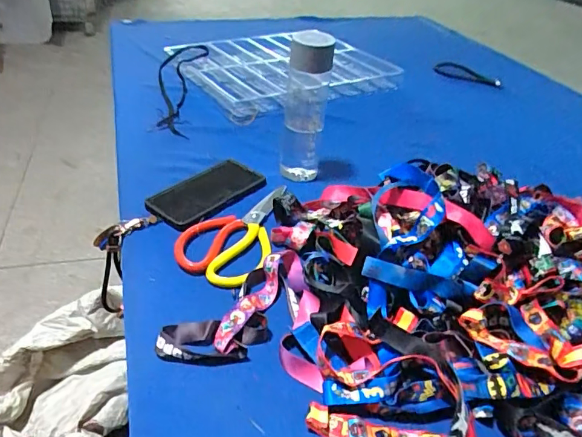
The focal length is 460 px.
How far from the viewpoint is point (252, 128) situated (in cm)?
83.9

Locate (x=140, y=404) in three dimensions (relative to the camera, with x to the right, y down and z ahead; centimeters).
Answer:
(-12.8, 15.8, 38.7)

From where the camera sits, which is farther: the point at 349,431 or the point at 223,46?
the point at 223,46

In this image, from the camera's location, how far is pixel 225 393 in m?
0.399

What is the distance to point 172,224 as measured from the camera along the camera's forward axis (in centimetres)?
57.0

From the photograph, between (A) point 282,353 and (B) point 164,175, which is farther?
(B) point 164,175

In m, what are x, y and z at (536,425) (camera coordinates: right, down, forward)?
(0.190, 0.161, 0.375)

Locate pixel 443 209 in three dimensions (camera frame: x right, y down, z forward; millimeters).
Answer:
(151, -9, 474)

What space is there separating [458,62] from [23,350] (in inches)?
46.11

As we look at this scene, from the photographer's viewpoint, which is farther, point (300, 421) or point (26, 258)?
point (26, 258)

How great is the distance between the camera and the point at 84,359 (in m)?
0.914

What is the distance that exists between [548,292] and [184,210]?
415 millimetres

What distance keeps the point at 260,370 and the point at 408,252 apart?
19.9cm

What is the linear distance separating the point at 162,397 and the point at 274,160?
400mm

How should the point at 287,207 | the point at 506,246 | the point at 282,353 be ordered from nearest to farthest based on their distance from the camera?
the point at 282,353 < the point at 506,246 < the point at 287,207

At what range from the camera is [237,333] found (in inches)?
17.12

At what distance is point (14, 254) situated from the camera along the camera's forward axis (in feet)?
5.123

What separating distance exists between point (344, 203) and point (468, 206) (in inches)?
5.78

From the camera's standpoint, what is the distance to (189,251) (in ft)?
1.800

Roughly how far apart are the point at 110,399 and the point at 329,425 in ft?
1.985

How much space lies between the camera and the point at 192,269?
1.682 feet

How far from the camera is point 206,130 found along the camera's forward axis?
78.4 centimetres

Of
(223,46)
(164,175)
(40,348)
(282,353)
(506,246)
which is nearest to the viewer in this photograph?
(282,353)
